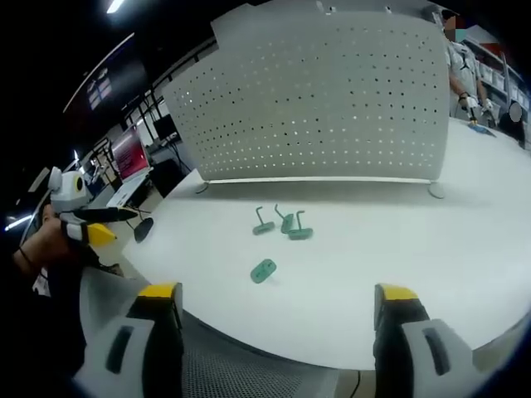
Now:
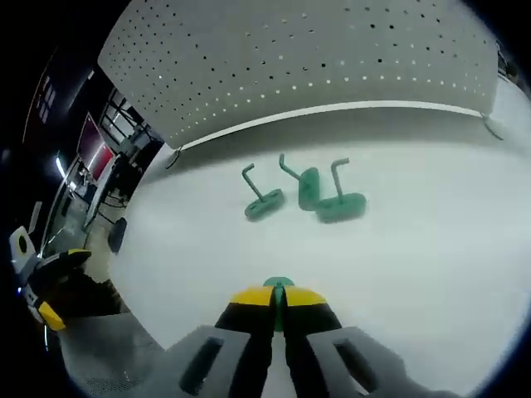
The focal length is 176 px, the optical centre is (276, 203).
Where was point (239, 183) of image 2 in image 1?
[251, 215]
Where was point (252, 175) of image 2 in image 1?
[260, 212]
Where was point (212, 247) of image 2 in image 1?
[230, 245]
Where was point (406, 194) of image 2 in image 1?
[336, 231]
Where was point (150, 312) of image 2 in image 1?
[172, 281]
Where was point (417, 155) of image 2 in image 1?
[353, 212]
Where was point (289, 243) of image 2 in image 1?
[272, 247]
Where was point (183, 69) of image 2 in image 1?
[228, 132]
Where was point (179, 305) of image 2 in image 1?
[200, 275]
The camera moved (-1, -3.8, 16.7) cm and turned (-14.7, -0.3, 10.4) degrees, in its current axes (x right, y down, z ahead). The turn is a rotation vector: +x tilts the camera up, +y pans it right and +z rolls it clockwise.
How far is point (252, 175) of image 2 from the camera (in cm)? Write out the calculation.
Same point in image 1: (260, 212)
Lens distortion: small
Corrected for the turn = (260, 212) rotated by (14.7, 0.3, -10.4) degrees = (258, 169)
Parallax in x = 258 - 252 = 6 px, too small to triangulate
Depth by eye ~ 21.9 cm
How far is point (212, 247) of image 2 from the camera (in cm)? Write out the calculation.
Same point in image 1: (230, 245)
Lens distortion: small
Corrected for the turn = (230, 245) rotated by (14.7, 0.3, -10.4) degrees = (236, 207)
Parallax in y = 207 - 247 = -40 px
Pixels from centre = 207 - 203 = 4 px
Depth = (focal length * move down - pixels from centre * move ahead) / parallax = (176 * (-3.8) - 4 * 16.7) / (-40) = (-668.8 - 66.8) / (-40) = -735.6 / (-40) = 18.4 cm
